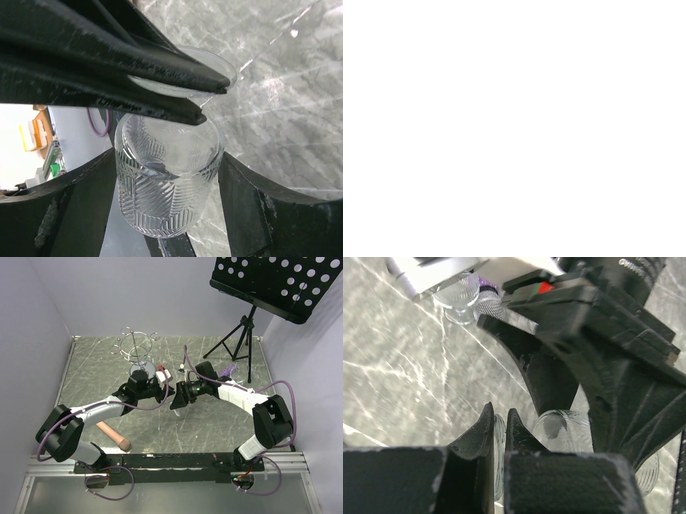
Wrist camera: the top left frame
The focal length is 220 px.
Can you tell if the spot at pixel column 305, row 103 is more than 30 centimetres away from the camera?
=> No.
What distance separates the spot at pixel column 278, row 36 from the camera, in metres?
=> 0.197 metres.
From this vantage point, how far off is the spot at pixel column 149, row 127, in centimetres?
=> 12.5 centimetres.
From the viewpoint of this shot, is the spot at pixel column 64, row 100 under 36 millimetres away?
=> No.
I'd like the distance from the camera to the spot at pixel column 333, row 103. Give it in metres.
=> 0.170 metres.
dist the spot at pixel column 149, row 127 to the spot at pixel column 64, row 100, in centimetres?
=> 5.6 centimetres.
